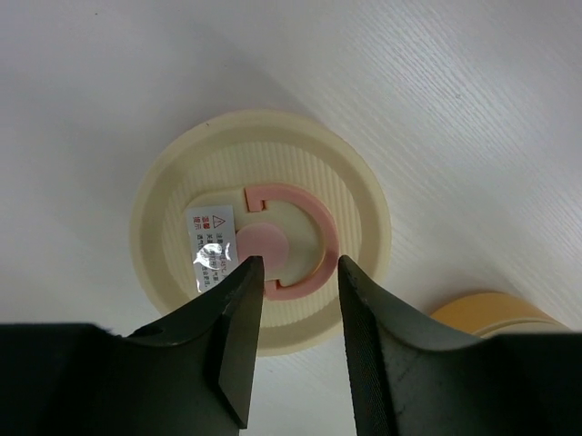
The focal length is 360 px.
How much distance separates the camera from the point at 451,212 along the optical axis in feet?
0.744

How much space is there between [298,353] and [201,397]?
190 millimetres

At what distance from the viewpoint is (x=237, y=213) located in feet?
0.503

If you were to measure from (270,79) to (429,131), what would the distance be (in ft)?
0.321

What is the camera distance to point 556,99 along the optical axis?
0.690 feet

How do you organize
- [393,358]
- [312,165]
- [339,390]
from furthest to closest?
[339,390] > [312,165] > [393,358]

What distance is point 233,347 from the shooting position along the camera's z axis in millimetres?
97

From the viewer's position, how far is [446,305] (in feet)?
0.791

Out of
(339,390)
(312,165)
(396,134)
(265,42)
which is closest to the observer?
(312,165)

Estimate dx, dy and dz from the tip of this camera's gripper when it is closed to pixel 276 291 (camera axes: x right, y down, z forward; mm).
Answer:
(-10, 15, 16)

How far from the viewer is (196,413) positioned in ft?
0.231

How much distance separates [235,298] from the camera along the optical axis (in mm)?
101

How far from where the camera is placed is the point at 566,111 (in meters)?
0.213

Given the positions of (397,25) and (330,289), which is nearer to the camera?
(330,289)

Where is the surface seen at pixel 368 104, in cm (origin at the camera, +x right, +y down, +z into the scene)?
(4.2, -6.5, 20.3)

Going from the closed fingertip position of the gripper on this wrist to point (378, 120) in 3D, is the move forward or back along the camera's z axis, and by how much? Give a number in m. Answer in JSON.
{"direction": "forward", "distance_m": 0.057}

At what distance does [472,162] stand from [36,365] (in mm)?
233

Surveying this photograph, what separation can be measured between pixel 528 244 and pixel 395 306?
0.649 feet

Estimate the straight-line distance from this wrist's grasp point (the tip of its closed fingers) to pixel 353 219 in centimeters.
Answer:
3.3

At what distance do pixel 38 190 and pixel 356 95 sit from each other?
190 millimetres

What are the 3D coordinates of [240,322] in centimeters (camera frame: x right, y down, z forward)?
(-1.7, 3.1, 10.7)

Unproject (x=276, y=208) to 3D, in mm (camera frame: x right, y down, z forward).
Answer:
(-8, -4, 154)

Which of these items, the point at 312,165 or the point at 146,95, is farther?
the point at 146,95

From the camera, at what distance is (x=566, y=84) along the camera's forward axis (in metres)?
0.208

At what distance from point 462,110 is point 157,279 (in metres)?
0.192

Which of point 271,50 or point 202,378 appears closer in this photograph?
point 202,378

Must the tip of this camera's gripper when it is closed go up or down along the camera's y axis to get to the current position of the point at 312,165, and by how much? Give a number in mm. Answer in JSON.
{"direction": "up", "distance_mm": 42}
